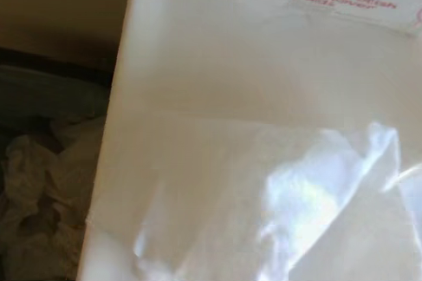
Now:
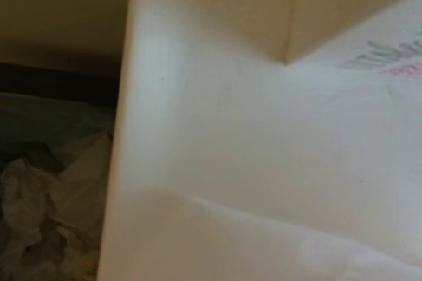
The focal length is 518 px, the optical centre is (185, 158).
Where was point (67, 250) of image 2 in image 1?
[60, 224]
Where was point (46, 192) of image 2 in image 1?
[46, 168]
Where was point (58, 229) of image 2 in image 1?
[54, 205]
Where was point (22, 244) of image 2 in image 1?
[19, 214]
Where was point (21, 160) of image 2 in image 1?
[26, 136]
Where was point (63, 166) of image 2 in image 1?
[63, 148]
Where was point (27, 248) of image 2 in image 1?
[23, 219]
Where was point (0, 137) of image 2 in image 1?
[10, 109]
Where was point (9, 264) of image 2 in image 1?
[5, 233]
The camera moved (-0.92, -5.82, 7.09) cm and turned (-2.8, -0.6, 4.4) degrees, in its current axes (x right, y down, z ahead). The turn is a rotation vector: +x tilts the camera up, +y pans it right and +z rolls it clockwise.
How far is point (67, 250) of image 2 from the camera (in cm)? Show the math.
Match in image 1: (60, 224)
Lens distortion: small
Corrected for the turn = (60, 224) rotated by (2.8, 0.6, -4.4) degrees = (71, 207)
Disparity in y = 207 − 250 = -43 px
Pixels from centre = 207 − 158 = 49 px
Depth = (focal length × move down − pixels from centre × move ahead) ÷ disparity = (518 × (-5.82) − 49 × 7.09) ÷ (-43) = (-3014.76 − 347.41) ÷ (-43) = -3362.17 ÷ (-43) = 78.2 cm
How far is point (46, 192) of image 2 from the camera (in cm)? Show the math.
Match in image 1: (46, 168)
Lens distortion: small
Corrected for the turn = (46, 168) rotated by (2.8, 0.6, -4.4) degrees = (52, 153)
Disparity in y = 153 − 192 = -39 px
Pixels from centre = 153 − 158 = -5 px
Depth = (focal length × move down − pixels from centre × move ahead) ÷ disparity = (518 × (-5.82) − (-5) × 7.09) ÷ (-39) = (-3014.76 − (-35.45)) ÷ (-39) = -2979.31 ÷ (-39) = 76.4 cm
